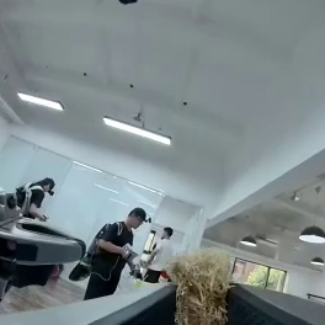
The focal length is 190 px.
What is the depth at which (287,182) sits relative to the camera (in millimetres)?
1421

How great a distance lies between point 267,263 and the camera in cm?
505.4

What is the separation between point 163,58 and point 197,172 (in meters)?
2.34

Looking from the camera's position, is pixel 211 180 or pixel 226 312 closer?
pixel 226 312

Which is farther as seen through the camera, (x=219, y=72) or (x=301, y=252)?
(x=301, y=252)

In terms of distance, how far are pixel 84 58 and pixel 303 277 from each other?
9.06 metres

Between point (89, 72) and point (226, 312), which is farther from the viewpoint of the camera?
point (89, 72)

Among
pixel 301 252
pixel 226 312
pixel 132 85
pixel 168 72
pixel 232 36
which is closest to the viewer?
pixel 226 312

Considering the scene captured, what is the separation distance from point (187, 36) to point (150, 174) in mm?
2659

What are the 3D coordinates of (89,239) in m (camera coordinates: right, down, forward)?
(-1.553, 1.511, 3.623)

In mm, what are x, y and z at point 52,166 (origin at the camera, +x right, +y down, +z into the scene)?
(-2562, 35, 4247)

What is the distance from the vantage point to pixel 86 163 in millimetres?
4217

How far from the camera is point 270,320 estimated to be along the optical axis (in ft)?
0.15

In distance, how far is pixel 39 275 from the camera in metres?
0.19

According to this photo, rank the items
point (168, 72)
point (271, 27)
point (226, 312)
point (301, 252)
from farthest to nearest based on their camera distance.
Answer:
point (301, 252) > point (168, 72) > point (271, 27) > point (226, 312)

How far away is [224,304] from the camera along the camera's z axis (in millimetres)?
77

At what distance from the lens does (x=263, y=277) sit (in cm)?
499.6

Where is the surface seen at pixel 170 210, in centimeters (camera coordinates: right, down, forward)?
(16.2, 107.1, 417.0)

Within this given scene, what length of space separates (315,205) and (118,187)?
499.6 cm

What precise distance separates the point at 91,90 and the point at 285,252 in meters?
7.15

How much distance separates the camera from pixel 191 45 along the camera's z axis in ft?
8.14

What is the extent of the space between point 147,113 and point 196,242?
2.86m

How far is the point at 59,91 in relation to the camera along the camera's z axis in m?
4.51
